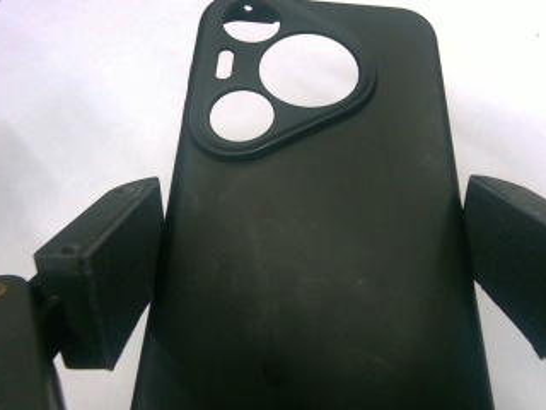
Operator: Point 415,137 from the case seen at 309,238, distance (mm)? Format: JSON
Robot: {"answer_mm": 39}
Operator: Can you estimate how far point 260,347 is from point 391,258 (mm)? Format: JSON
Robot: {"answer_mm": 36}
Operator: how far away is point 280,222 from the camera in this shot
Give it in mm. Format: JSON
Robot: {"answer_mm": 90}
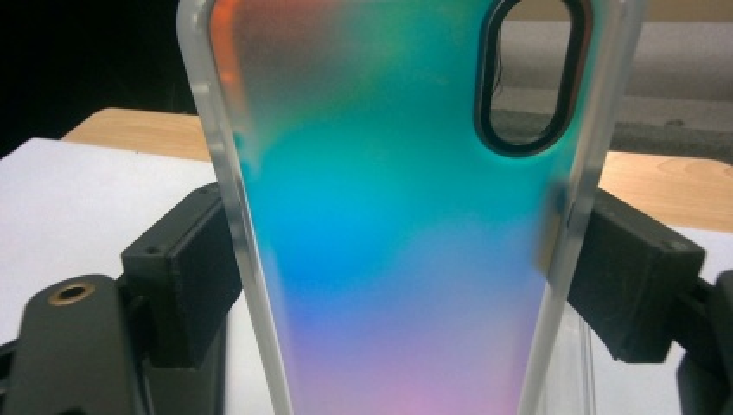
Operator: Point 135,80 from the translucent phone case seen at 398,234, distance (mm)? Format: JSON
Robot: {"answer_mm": 1658}
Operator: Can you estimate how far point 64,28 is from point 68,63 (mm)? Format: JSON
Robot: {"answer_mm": 103}
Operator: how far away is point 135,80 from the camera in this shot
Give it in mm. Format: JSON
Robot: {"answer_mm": 1402}
